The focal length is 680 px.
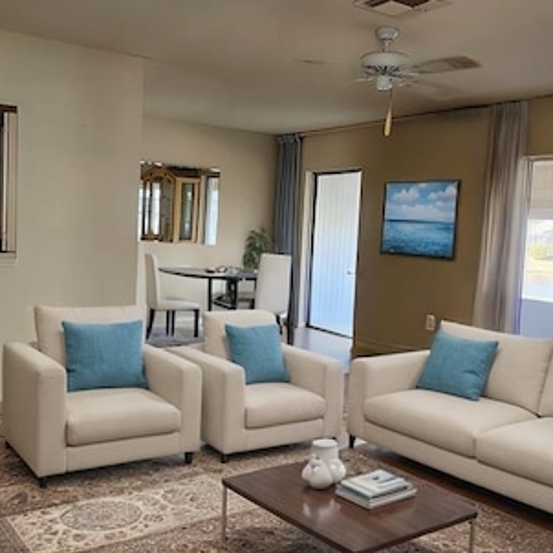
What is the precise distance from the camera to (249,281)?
857cm

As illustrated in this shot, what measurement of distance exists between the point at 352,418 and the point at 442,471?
0.66 metres

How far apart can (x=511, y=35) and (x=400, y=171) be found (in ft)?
10.3

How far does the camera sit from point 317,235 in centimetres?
905

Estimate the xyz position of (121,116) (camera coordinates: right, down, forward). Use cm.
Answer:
(-120, -124, 525)

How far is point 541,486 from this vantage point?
10.6 ft

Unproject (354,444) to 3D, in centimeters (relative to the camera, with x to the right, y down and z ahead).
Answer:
(50, 107, 432)

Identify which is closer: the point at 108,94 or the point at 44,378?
the point at 44,378

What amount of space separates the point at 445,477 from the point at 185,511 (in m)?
1.54

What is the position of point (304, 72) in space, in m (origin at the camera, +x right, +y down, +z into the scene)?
(0.23, -1.67, 5.52)

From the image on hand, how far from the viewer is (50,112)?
4956mm

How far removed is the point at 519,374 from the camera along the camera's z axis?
3977mm

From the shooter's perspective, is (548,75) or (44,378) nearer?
(44,378)

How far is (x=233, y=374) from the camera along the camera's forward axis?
3.80 m

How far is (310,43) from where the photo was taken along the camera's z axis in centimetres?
465

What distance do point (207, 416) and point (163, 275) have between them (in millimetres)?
4846

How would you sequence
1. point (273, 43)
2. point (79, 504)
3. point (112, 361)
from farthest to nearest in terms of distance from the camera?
point (273, 43)
point (112, 361)
point (79, 504)

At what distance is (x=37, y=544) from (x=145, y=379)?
4.28ft

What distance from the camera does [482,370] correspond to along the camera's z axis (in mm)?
4047

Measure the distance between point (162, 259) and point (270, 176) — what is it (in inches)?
76.0

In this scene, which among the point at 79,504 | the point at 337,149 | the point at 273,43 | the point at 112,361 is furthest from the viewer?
the point at 337,149

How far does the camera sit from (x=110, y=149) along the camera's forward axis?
5228mm

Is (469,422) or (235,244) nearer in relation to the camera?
(469,422)
